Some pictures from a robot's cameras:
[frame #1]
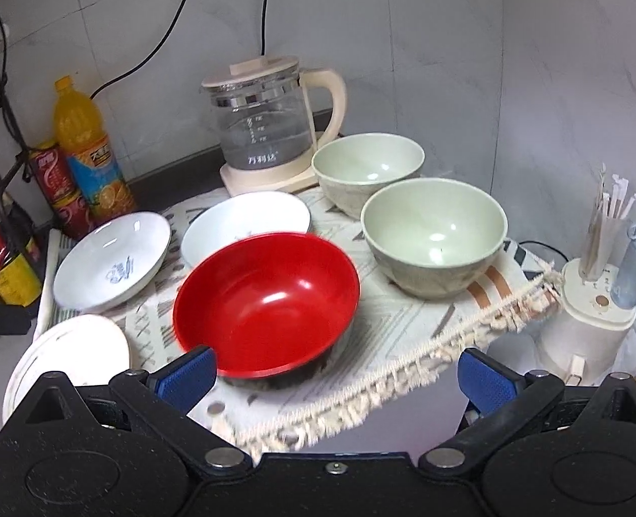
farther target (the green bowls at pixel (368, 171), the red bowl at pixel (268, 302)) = green bowls
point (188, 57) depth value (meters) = 0.55
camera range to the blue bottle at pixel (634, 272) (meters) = 0.52
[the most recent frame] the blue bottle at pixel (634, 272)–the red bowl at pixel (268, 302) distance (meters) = 0.66
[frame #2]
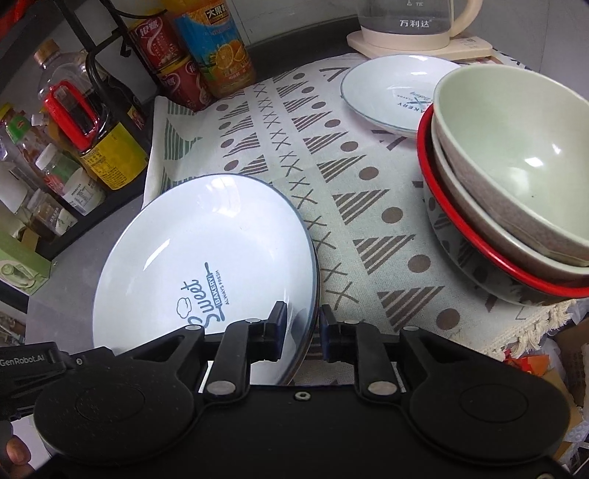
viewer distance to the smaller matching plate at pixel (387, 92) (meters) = 0.28
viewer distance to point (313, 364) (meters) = 0.17
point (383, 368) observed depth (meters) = 0.07
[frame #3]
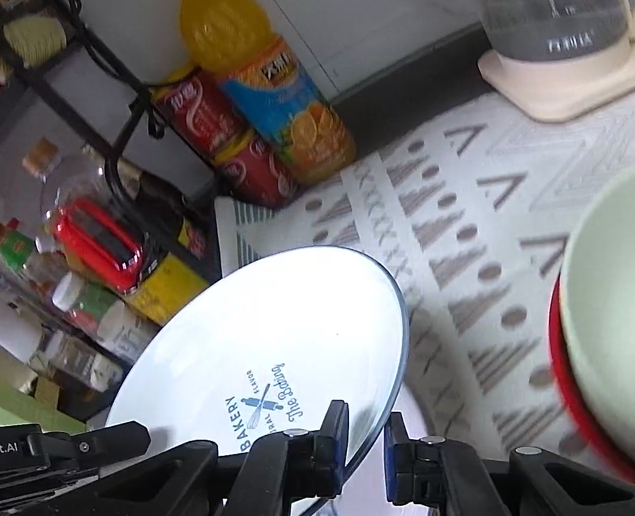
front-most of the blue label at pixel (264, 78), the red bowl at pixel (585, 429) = red bowl
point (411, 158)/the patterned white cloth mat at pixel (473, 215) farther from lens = point (411, 158)
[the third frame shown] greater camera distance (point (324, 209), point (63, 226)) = point (324, 209)
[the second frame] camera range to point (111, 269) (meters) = 0.19
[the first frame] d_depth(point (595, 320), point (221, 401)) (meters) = 0.26
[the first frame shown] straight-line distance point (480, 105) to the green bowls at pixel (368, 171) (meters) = 0.60
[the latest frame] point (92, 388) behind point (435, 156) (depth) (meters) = 0.07
